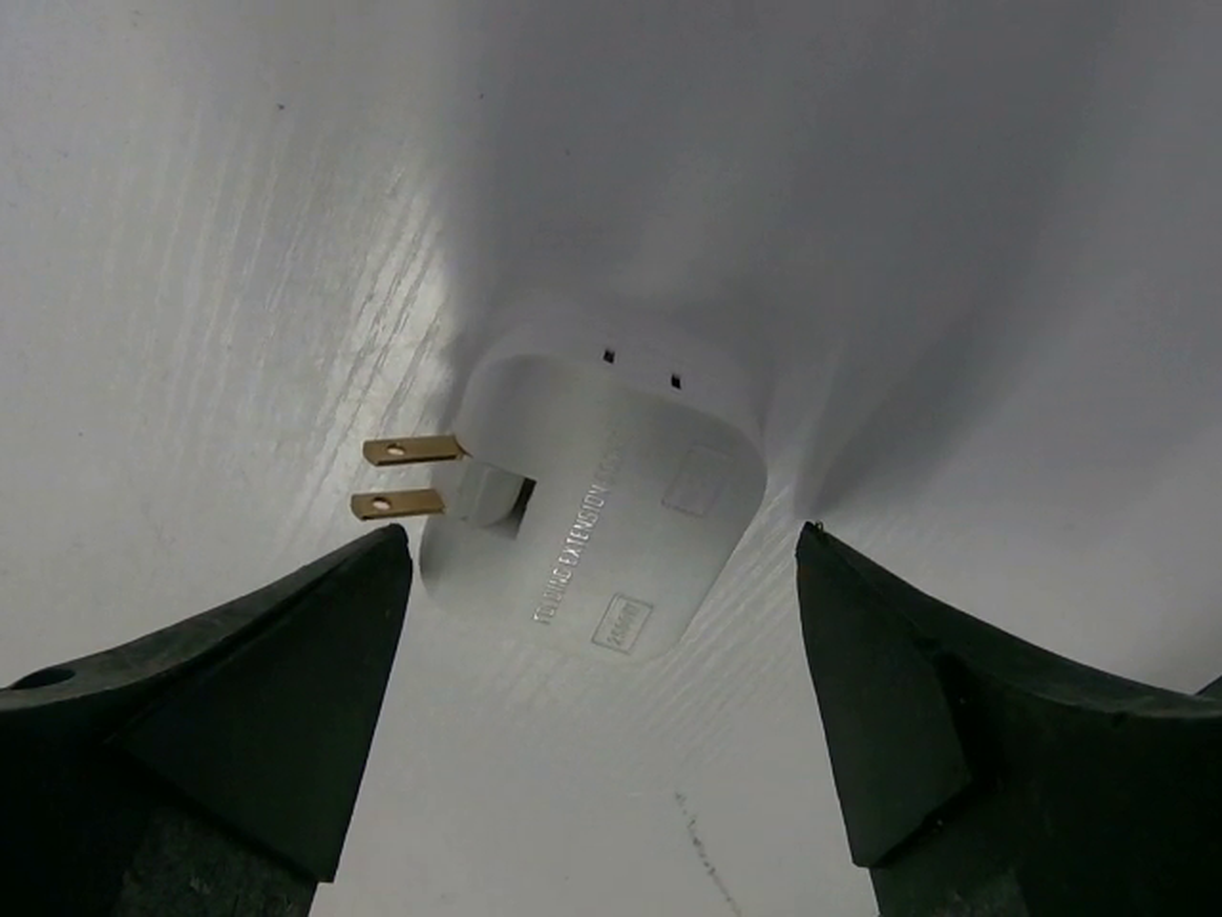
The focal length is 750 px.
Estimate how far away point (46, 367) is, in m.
0.15
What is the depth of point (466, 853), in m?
0.22
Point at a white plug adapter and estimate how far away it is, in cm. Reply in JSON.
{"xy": [596, 497], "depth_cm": 13.3}
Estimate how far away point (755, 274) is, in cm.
13.1
